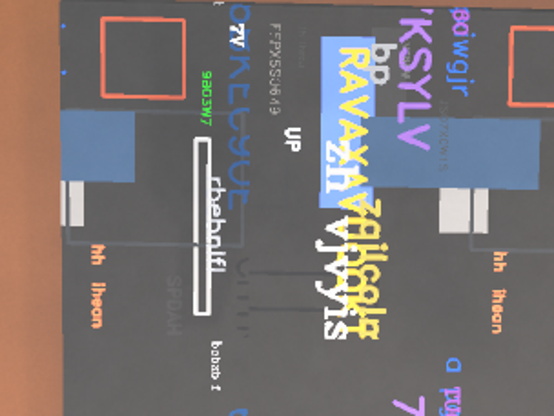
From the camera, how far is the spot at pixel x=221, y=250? 0.19 meters
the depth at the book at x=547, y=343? 0.17 meters
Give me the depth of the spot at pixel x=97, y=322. 0.19 meters
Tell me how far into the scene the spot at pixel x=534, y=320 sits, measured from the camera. 0.18 meters
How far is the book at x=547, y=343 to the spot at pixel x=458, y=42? 0.07 meters
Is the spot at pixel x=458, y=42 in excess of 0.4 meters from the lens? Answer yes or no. no
